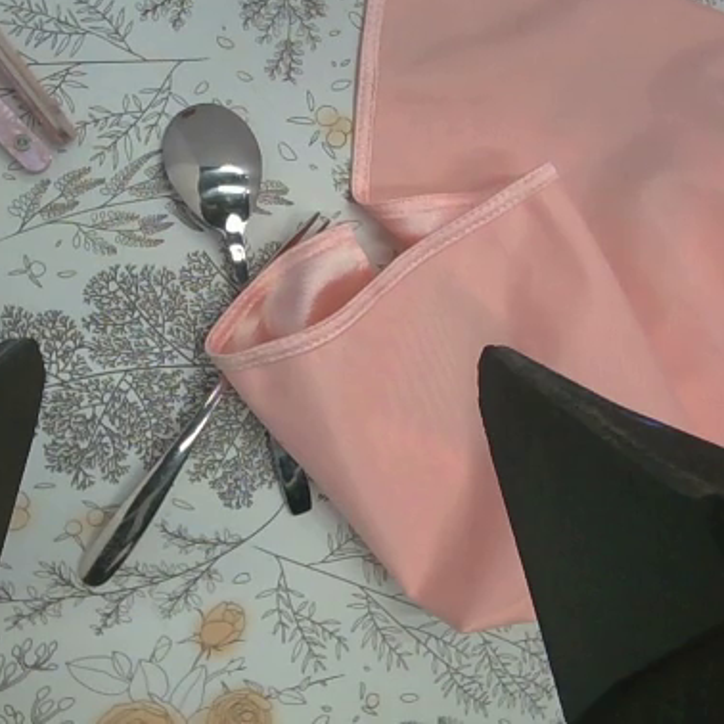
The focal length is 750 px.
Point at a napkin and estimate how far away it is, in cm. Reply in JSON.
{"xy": [621, 186], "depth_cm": 32.6}
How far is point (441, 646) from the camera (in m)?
0.316
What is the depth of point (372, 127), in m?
0.309
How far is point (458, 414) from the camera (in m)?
0.293
